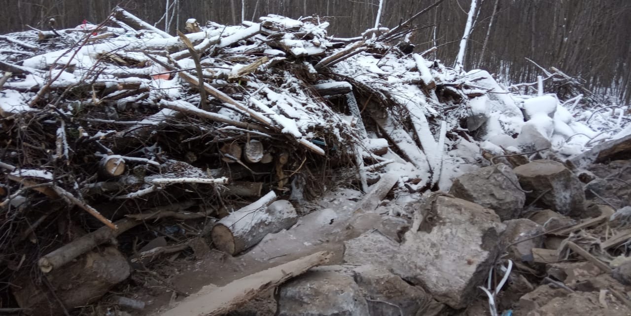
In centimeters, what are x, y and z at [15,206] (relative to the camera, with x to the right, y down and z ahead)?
(-198, 32, 272)

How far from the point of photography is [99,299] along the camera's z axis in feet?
9.96

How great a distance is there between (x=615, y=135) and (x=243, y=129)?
6535 millimetres

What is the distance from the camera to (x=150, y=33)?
512cm

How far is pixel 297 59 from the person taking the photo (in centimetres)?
479

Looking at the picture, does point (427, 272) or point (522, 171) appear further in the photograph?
point (522, 171)

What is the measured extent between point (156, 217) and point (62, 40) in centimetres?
266

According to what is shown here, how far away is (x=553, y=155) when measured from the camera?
5582 mm

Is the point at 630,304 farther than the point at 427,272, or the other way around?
the point at 427,272

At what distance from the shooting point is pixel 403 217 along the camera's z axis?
4.09m

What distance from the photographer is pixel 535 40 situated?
11250 millimetres

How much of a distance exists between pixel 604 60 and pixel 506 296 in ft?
32.8

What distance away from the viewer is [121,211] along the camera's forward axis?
3404mm

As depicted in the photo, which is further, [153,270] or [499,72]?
[499,72]

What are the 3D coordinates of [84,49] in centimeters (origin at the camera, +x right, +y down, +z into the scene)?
(-218, -102, 390)

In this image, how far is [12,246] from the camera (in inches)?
109

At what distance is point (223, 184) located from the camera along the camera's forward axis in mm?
3699

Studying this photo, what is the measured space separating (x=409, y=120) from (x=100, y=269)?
4292mm

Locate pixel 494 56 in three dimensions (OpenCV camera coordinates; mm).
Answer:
(5125, -2920, 11844)

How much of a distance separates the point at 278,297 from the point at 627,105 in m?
10.6

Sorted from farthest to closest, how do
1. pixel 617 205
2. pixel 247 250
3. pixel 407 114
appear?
pixel 407 114, pixel 617 205, pixel 247 250

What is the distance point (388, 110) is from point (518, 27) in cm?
794

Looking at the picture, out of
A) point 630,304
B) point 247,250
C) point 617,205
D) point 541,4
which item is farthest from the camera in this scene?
point 541,4
